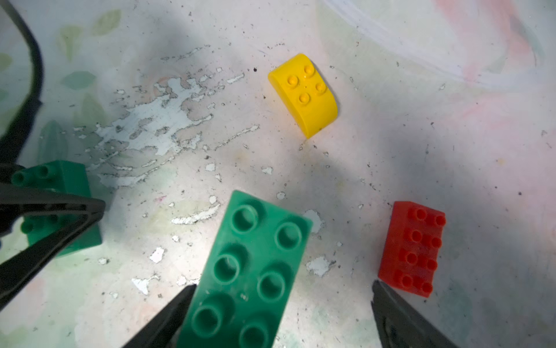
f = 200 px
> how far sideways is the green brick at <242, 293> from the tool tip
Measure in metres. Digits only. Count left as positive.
0.014
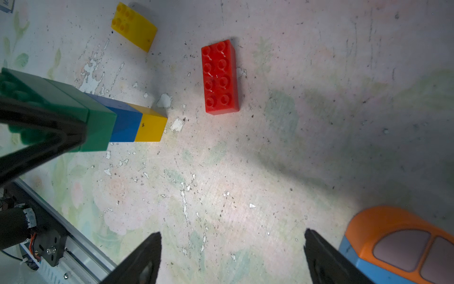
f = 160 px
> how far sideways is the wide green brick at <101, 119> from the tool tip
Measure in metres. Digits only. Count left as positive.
0.097
